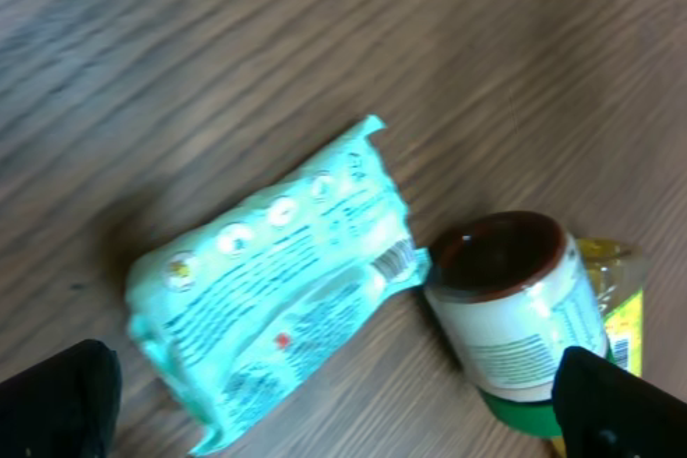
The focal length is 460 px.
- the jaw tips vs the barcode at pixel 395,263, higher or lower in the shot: lower
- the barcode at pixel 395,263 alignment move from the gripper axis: right by 2.8 cm; down by 3.4 cm
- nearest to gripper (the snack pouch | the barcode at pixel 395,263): the snack pouch
